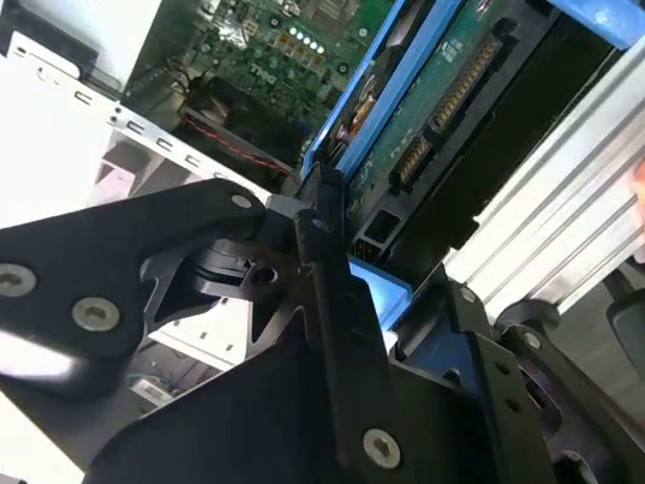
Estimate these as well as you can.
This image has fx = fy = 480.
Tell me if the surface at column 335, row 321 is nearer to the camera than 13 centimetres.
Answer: yes
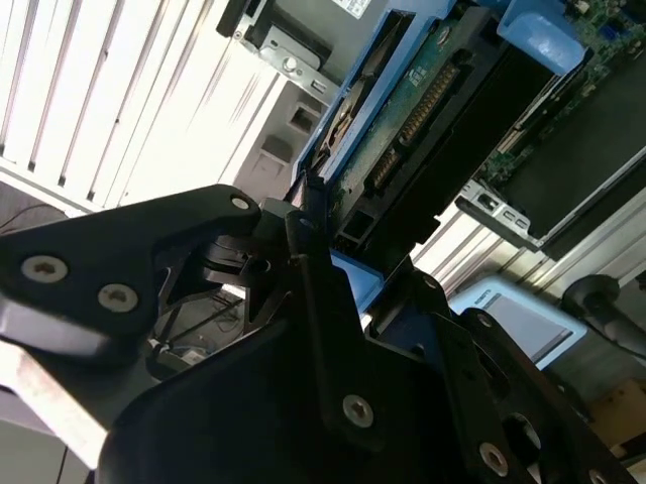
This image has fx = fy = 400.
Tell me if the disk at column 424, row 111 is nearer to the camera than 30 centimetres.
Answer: yes
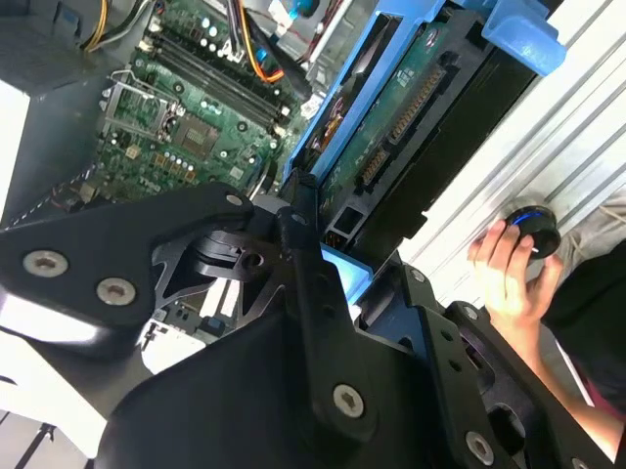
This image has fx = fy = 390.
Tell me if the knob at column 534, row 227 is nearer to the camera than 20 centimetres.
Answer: no
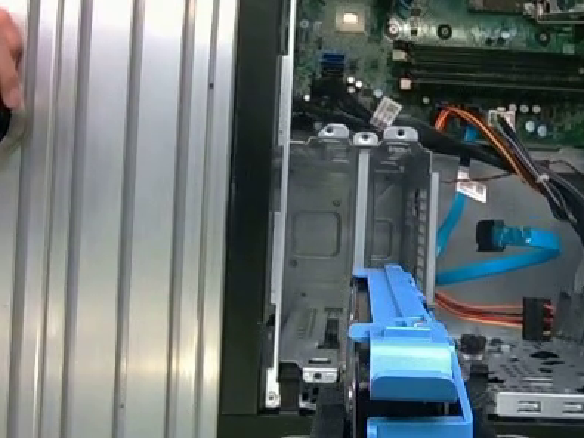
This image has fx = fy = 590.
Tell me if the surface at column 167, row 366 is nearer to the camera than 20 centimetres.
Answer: no
